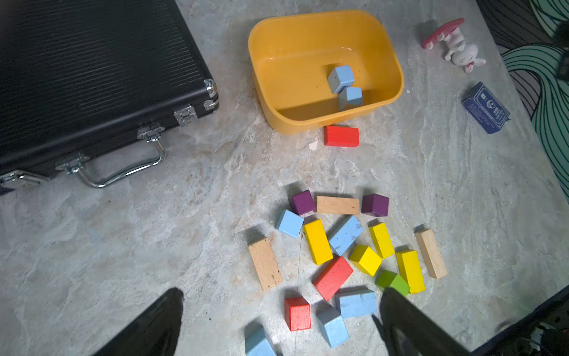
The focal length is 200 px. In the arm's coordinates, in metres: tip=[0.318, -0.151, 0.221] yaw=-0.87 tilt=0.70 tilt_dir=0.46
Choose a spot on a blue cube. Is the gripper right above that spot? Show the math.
Blue cube: pixel (340, 78)
Where the gripper would land: (254, 251)
Gap right in the picture: about 0.143 m
Gap up in the picture: about 0.266 m
Picture right, in the arm's axes = (cos(yaw), sin(yaw)) = (cos(-0.87), sin(-0.87)) = (0.645, -0.764)
Picture up, in the arm's axes = (-sin(yaw), cos(yaw)) = (0.764, 0.645)
Move = gap right * picture right + gap up * picture up = 0.143 * (0.645, -0.764) + 0.266 * (0.764, 0.645) = (0.295, 0.062) m
Goal = tip + move = (0.318, -0.151) + (0.295, 0.062) = (0.613, -0.089) m
Length of the move = sqrt(0.295^2 + 0.062^2) = 0.301 m
Lined up (within 0.02 m)? 0.301 >= 0.02, so no
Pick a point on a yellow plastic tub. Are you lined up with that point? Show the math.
Yellow plastic tub: pixel (299, 46)
Where the gripper would land: (254, 251)
Gap right in the picture: about 0.073 m
Gap up in the picture: about 0.327 m
Picture right, in the arm's axes = (cos(yaw), sin(yaw)) = (cos(-0.87), sin(-0.87)) = (0.645, -0.764)
Picture up, in the arm's axes = (-sin(yaw), cos(yaw)) = (0.764, 0.645)
Move = gap right * picture right + gap up * picture up = 0.073 * (0.645, -0.764) + 0.327 * (0.764, 0.645) = (0.297, 0.155) m
Goal = tip + move = (0.318, -0.151) + (0.297, 0.155) = (0.615, 0.004) m
Length of the move = sqrt(0.297^2 + 0.155^2) = 0.335 m
Lined up (within 0.02 m)? 0.335 >= 0.02, so no
